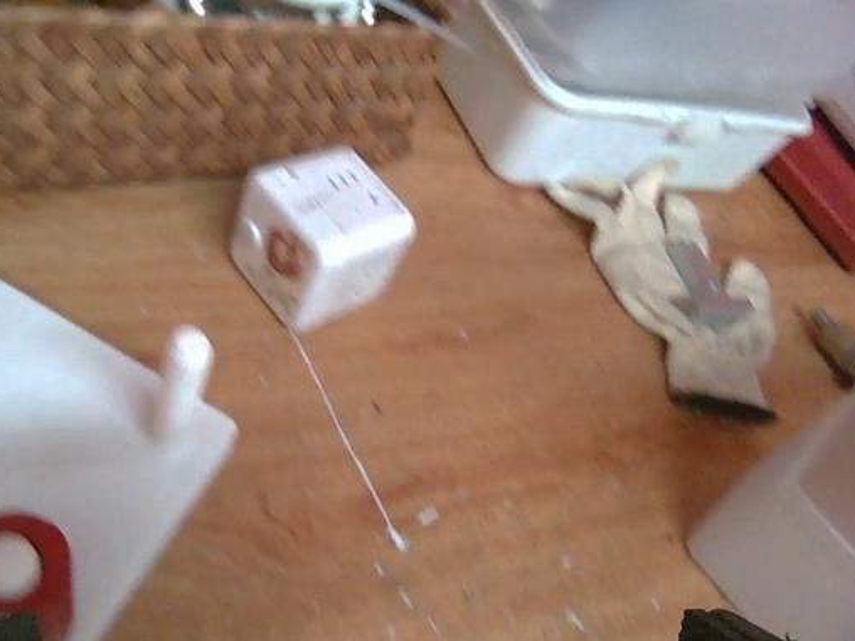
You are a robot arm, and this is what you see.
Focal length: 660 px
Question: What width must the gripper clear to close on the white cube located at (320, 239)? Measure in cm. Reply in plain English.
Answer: The true width of the white cube located at (320, 239) is 7.5 cm.

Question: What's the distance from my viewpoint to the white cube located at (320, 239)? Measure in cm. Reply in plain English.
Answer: The z-distance from the camera to the white cube located at (320, 239) is 26.7 cm.

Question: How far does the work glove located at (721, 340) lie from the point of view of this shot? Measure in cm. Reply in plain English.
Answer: From where the picture was taken, the work glove located at (721, 340) is about 40.7 cm away.

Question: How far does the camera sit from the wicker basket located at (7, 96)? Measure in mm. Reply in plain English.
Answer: The z-distance from the camera to the wicker basket located at (7, 96) is 254 mm.

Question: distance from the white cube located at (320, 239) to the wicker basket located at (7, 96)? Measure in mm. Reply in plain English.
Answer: A straight line from the white cube located at (320, 239) to the wicker basket located at (7, 96) would be 134 mm long.

